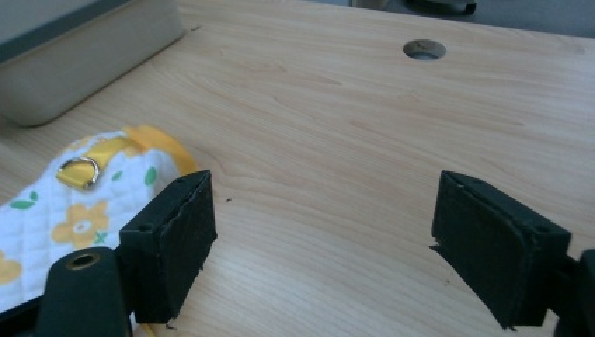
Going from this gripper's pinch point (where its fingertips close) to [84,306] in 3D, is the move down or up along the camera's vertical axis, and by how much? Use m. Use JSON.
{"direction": "down", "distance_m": 0.016}

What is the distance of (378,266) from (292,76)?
0.237 metres

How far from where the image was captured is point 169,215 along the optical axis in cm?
7.0

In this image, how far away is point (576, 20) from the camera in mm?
1360

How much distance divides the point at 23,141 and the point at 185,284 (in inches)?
14.64

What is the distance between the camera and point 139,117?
33.3 cm

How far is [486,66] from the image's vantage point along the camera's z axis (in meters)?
0.329

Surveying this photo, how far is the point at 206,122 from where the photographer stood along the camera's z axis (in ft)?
1.035

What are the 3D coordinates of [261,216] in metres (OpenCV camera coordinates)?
(-0.027, 0.037, 0.235)

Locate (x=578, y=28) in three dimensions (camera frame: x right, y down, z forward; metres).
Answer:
(1.218, -0.603, 1.315)

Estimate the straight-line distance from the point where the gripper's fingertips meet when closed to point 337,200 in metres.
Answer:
0.129

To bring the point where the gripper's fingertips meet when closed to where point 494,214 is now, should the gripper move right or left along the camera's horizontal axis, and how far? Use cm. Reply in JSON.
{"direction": "right", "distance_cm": 3.7}

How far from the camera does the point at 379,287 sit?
0.192 meters

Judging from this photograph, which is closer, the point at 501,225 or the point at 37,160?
the point at 501,225

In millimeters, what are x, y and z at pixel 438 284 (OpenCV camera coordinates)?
(88, 72, 189)

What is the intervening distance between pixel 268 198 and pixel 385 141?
116 mm

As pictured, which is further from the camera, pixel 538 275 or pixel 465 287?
pixel 465 287

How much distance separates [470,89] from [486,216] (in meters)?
0.283

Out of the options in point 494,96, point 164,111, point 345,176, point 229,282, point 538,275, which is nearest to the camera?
point 538,275

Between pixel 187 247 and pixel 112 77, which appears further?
pixel 112 77

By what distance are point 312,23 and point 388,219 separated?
332mm

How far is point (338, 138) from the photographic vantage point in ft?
0.922

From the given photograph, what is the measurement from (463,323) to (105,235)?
0.209m

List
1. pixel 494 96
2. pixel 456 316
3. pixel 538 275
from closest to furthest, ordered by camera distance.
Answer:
pixel 538 275
pixel 456 316
pixel 494 96

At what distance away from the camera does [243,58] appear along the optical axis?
0.394 meters

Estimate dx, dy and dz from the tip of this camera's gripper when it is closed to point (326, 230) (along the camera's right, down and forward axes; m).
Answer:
(0.012, 0.039, 0.109)

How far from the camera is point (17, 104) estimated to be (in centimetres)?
31.5
